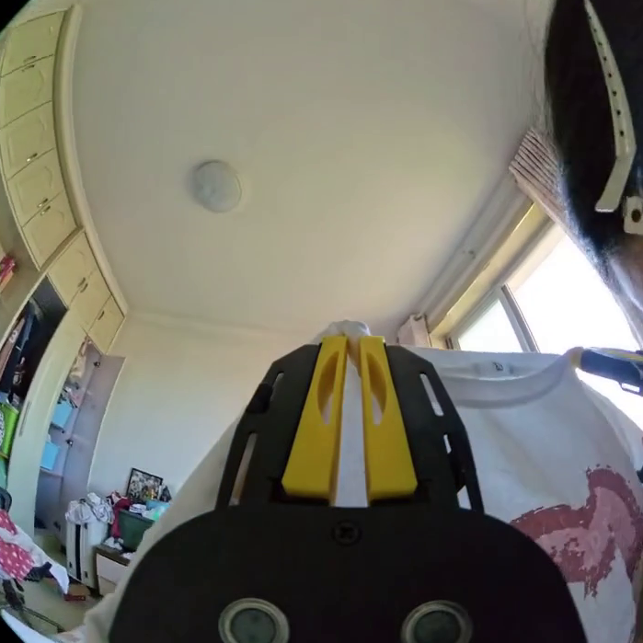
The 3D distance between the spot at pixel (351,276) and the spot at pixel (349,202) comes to 75 centimeters.
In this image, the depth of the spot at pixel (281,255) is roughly 219 centimeters.
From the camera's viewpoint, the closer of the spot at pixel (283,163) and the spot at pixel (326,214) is the spot at pixel (283,163).
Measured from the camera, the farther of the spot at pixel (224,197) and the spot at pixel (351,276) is the spot at pixel (351,276).
